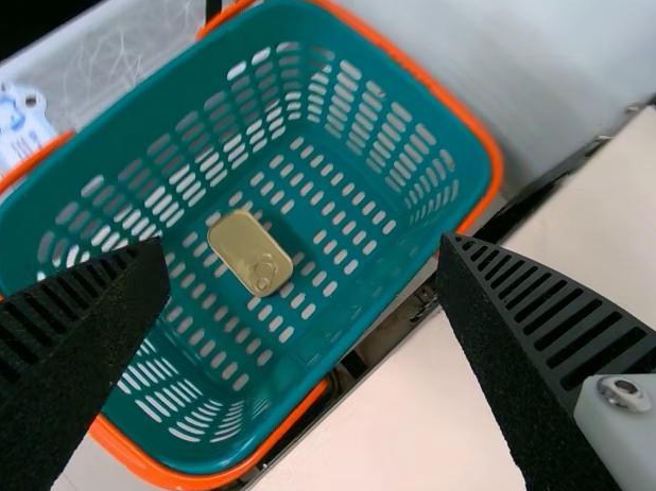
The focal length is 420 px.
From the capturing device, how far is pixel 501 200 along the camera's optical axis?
0.526 meters

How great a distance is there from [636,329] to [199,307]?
0.444 meters

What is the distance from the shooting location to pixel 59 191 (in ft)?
1.090

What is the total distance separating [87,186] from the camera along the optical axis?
34.9 cm

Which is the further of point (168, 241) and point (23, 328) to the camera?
point (168, 241)

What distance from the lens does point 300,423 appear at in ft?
0.891

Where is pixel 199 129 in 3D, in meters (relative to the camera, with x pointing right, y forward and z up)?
(-0.126, 0.401, 0.113)

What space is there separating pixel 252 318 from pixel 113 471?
7.74 inches

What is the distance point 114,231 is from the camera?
0.413 m

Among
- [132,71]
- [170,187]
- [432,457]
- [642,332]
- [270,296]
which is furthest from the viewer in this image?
[132,71]

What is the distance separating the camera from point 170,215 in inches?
18.33

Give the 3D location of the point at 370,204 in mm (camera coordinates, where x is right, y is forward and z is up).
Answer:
(53, 509, 51)

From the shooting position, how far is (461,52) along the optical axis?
50.2cm

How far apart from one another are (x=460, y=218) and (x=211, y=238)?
0.270 m

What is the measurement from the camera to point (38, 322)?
0.085 metres

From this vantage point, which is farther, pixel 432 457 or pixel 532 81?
pixel 532 81

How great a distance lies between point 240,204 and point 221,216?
0.091 feet

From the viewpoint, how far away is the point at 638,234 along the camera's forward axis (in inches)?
11.65

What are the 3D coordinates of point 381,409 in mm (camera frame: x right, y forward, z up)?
(33, 257, -102)

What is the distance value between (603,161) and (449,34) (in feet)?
0.911

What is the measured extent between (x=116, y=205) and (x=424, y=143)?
0.303 m

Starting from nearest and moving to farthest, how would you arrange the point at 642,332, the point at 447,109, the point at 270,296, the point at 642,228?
the point at 642,332 < the point at 642,228 < the point at 447,109 < the point at 270,296

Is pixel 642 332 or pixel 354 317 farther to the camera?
pixel 354 317
